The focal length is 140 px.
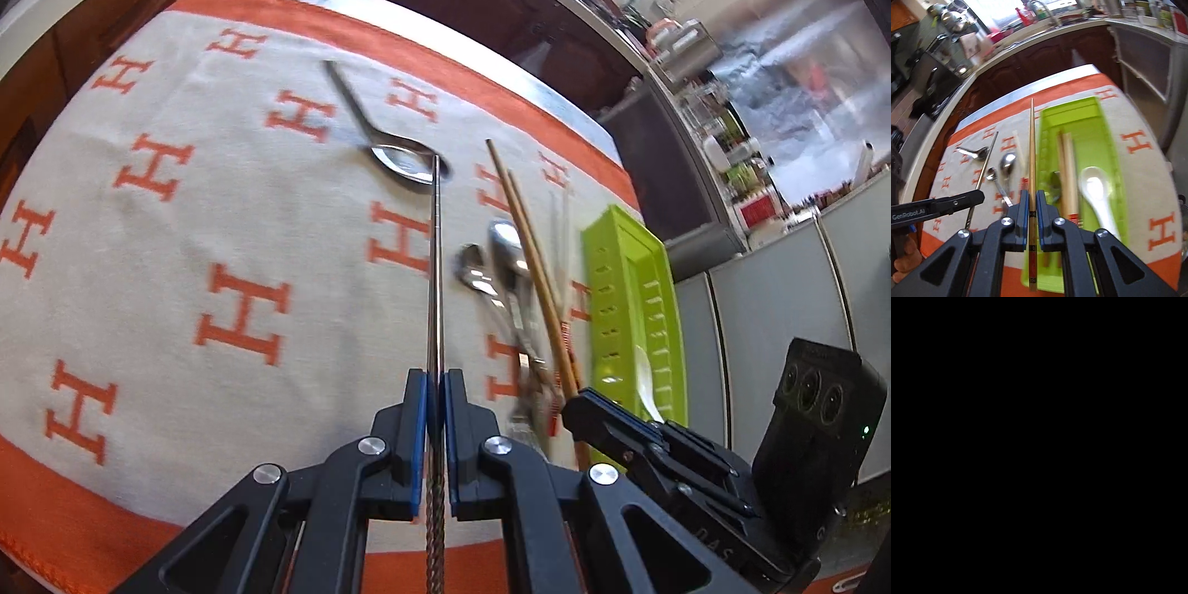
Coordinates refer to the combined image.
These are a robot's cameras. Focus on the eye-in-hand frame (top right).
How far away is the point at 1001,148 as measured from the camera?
0.343 metres

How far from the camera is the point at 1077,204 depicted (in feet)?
0.592

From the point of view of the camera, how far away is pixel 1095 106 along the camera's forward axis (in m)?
0.249

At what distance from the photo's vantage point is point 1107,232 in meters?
0.064

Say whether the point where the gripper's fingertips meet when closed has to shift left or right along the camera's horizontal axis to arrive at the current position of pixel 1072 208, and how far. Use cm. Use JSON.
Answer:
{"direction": "right", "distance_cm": 5.3}

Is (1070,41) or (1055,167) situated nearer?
(1055,167)

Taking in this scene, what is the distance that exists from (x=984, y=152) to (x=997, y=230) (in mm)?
317

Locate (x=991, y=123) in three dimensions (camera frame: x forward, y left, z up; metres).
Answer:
(0.442, 0.158, 0.086)

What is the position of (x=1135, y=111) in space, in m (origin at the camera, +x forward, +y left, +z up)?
(0.237, -0.203, 0.081)

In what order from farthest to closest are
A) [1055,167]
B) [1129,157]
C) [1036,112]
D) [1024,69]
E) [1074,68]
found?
[1024,69]
[1074,68]
[1036,112]
[1055,167]
[1129,157]

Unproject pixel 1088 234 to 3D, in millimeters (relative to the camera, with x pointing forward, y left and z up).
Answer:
(69, -31, -51)

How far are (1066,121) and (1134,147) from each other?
14.9 cm

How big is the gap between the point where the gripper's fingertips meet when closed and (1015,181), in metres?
0.144

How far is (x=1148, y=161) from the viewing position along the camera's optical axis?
17.1 cm

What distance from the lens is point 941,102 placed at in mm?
805

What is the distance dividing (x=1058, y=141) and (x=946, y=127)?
25.21 inches

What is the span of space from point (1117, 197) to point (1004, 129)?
32.7 cm

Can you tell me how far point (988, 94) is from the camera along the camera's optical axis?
3.446 feet

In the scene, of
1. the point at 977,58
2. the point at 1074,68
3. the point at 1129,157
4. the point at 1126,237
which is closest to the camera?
the point at 1126,237

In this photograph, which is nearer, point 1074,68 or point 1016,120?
point 1016,120

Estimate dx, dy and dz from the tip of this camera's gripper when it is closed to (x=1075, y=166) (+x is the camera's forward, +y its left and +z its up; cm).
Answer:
(9.3, -6.4, 1.7)

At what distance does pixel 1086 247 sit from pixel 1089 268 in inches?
0.87

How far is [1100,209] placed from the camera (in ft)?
0.510

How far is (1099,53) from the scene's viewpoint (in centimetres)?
78.6

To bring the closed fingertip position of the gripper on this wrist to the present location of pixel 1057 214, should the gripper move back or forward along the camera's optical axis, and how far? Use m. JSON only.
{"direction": "back", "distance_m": 0.039}

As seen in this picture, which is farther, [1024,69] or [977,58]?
[977,58]

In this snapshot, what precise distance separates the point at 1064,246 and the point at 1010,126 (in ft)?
1.140
